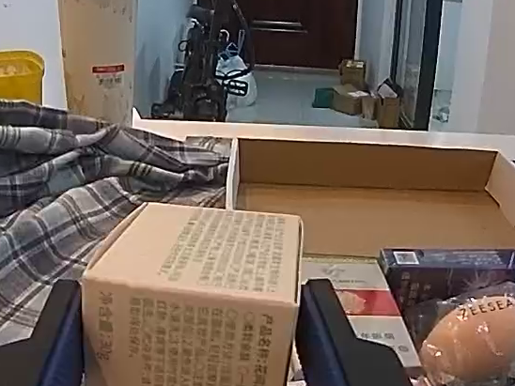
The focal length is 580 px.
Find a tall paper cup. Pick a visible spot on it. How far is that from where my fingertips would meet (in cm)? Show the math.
Where the fingertips would meet: at (191, 294), depth ≈ 13.1 cm
Tall paper cup: at (96, 12), depth ≈ 53.8 cm
Ahead = object depth - fingertip depth = 53.8 - 13.1 = 40.7 cm
Right of the fingertips ≈ -9.2 cm
Down from the fingertips ≈ -16.1 cm
Distance = √(ahead² + right² + down²) = √(40.7² + (-9.2)² + (-16.1)²) = 44.7 cm
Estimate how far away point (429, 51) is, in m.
2.60
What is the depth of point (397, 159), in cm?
47.5
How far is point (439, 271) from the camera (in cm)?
28.1
